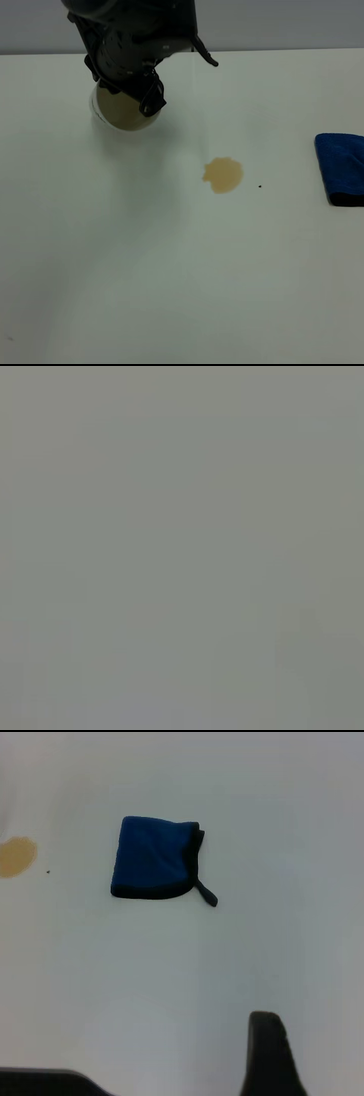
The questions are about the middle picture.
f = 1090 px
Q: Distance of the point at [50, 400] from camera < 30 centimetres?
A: nope
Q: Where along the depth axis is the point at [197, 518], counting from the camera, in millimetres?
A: 362 millimetres
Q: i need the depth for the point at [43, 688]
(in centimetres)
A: 43.0 centimetres
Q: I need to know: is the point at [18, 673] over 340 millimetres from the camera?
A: yep
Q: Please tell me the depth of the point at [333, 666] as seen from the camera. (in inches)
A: 12.6 inches
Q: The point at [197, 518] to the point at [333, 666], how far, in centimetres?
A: 7.3 centimetres
